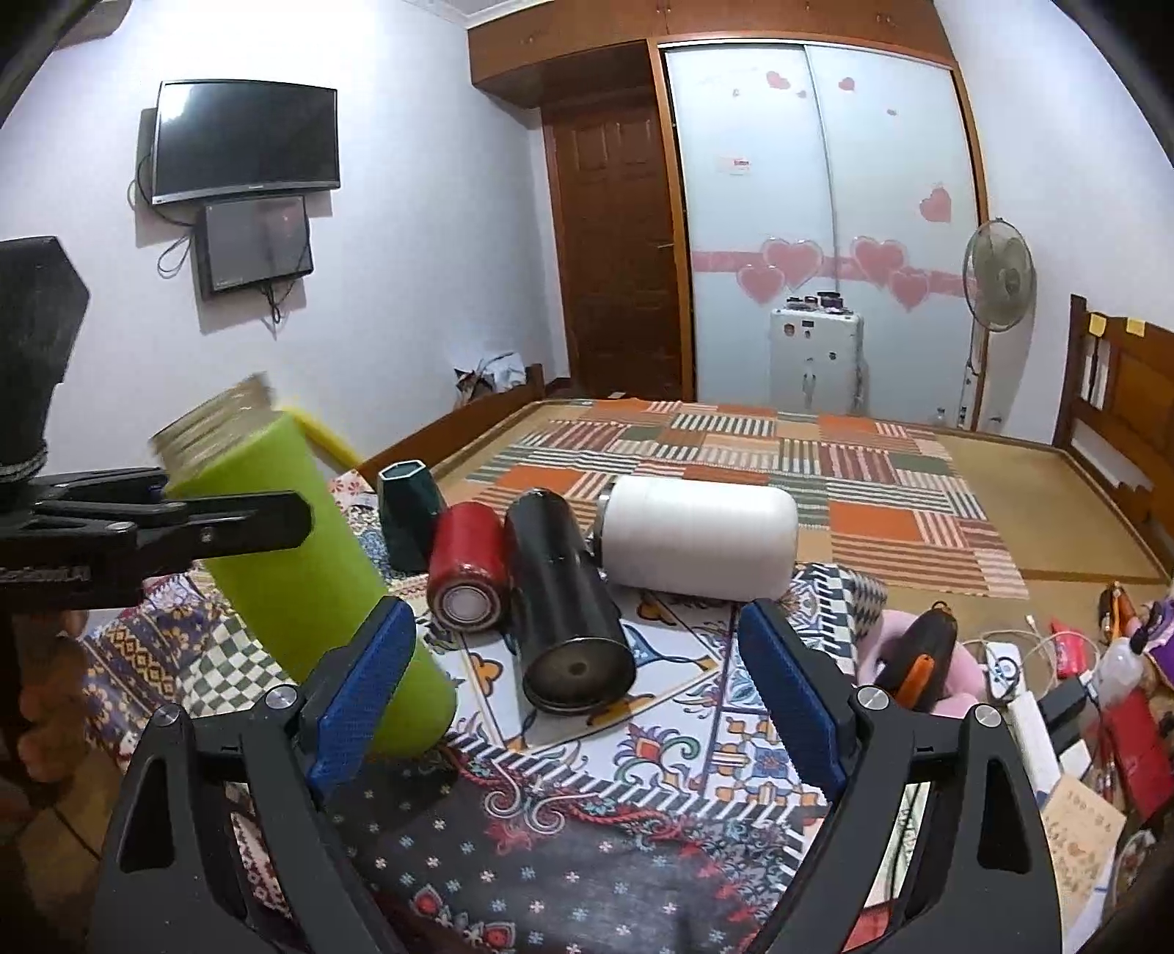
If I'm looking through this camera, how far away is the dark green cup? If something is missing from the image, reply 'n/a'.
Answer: Roughly 38.2 cm from the viewpoint.
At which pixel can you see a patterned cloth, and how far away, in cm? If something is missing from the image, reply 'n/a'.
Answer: (660,734), 22.2 cm
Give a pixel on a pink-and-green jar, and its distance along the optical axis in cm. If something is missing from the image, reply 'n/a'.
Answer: n/a
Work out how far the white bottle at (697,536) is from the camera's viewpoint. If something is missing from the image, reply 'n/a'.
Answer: Looks like 28.4 cm.
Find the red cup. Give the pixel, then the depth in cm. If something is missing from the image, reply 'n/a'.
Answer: (469,565), 29.7 cm
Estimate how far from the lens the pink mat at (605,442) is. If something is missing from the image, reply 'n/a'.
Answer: n/a
